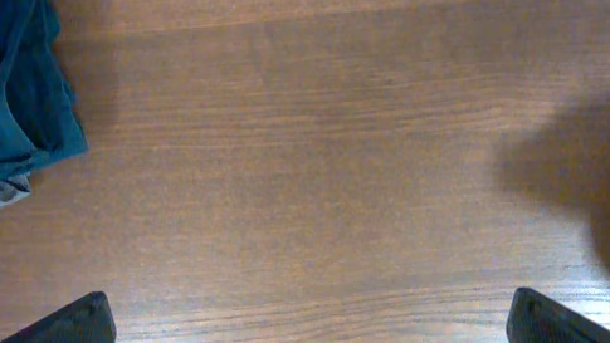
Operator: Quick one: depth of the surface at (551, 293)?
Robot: around 33.0 cm
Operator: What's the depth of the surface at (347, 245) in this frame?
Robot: around 34.4 cm
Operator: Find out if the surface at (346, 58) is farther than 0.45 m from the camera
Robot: no
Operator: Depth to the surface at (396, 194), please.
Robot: around 33.9 cm
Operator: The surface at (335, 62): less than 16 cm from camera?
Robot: no
